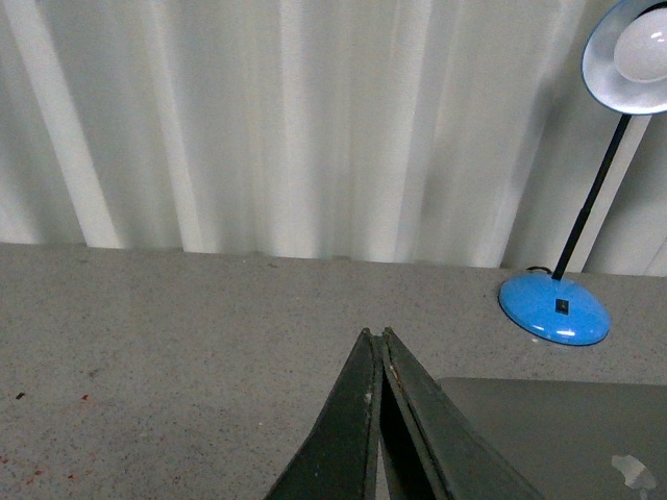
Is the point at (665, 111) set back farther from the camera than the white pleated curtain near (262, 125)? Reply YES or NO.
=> NO
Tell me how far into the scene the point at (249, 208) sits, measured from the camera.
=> 25.2 inches
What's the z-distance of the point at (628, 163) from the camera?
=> 21.6 inches
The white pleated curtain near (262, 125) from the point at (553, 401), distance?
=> 18.7 inches
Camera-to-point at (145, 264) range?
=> 24.3 inches
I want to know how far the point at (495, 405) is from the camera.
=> 16.4 inches
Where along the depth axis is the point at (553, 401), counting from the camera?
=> 16.9 inches
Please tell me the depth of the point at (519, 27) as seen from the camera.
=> 19.2 inches
